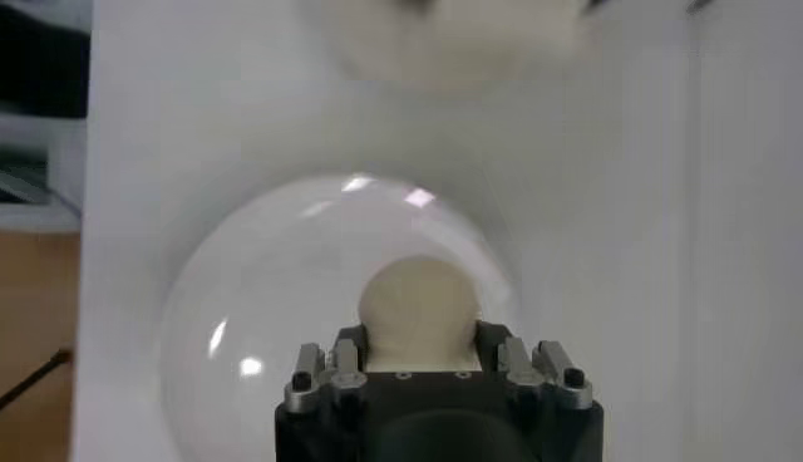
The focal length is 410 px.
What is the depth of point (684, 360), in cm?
44.8
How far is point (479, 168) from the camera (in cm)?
40.7
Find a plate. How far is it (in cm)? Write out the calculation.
Location: (252, 327)
Edges: (162, 379), (473, 226)
Span in pixels = sqrt((473 - 162)**2 + (379 - 226)**2) = 347 px
True span ~ 29.1 cm
Distance from the camera = focal length * true span / span in pixels = 410 * 29.1 / 347 = 34.4 cm
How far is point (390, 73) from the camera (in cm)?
39.1
